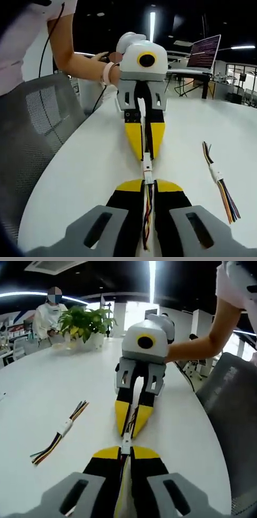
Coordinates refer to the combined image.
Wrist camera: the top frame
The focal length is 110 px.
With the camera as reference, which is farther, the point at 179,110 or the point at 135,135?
the point at 179,110

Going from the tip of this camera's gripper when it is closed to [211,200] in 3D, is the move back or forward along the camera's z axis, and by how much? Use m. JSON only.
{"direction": "back", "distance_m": 0.033}

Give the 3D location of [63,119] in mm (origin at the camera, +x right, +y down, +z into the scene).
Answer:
(-178, -24, 270)

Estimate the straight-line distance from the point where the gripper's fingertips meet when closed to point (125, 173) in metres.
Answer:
0.050

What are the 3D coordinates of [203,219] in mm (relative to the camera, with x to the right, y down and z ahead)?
(38, 52, 37)

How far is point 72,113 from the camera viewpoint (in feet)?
0.982

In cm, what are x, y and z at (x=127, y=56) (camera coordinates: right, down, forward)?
(-0.5, -10.4, 14.0)

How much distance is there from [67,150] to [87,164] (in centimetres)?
6.6

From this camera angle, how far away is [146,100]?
0.610ft

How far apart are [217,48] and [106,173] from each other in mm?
655

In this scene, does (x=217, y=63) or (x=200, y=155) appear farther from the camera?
(x=217, y=63)

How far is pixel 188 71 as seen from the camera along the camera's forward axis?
42.7 centimetres

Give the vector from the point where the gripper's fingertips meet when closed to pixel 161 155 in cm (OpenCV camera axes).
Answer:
(2.0, -1.2, 5.3)

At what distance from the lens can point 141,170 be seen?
15.5 centimetres

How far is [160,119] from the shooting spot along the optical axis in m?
0.156

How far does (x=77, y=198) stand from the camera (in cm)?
11.6

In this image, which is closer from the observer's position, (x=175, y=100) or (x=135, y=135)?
(x=135, y=135)

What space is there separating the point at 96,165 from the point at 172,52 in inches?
245.48

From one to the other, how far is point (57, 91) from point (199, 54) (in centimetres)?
75.3

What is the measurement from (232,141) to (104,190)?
0.280 meters

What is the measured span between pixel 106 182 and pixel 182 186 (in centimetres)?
10.2

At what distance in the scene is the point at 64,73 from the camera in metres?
0.287

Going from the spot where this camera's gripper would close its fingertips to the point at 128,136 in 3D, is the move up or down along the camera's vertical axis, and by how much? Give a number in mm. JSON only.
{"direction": "up", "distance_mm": 47}

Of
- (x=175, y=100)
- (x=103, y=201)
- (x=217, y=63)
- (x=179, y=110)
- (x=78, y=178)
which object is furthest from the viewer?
(x=217, y=63)

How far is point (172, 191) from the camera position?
0.081 m

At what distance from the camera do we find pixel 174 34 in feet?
9.816

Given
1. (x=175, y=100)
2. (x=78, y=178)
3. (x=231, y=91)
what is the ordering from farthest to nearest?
(x=231, y=91), (x=175, y=100), (x=78, y=178)
